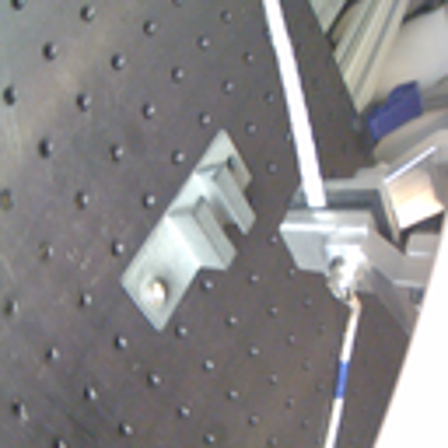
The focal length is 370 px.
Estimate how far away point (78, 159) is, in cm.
16.4
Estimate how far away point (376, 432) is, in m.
0.333
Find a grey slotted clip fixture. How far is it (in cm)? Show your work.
Position in the image: (194, 246)
Endpoints: (167, 214), (234, 259)
Span in the image = √((234 − 167)² + (259 − 214)²) = 81 px
True span ≈ 3.8 cm
Depth = focal length × true span / span in the image = 370 × 3.8 / 81 = 17.4 cm
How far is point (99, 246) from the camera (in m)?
0.170
